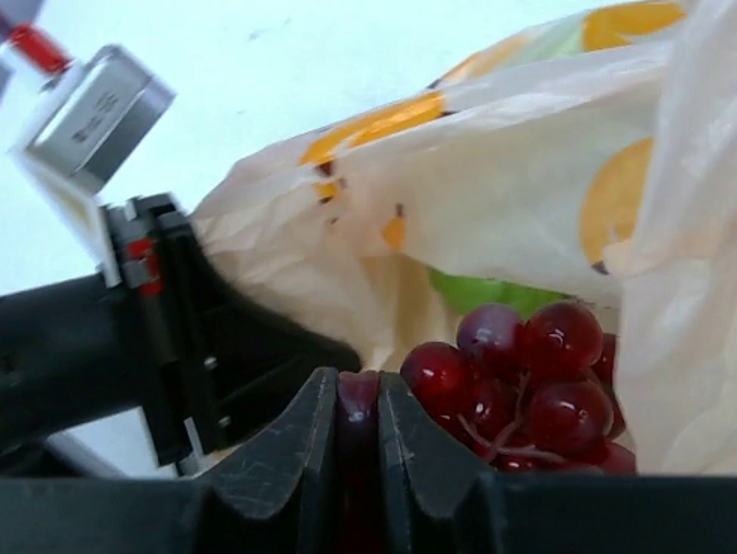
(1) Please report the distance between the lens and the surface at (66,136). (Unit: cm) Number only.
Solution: 17.7
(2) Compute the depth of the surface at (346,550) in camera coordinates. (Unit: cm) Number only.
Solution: 10.8
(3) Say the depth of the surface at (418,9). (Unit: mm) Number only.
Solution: 386
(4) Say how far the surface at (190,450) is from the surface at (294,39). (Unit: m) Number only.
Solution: 0.307
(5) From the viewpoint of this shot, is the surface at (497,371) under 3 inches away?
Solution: no
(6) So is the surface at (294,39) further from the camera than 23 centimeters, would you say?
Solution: yes
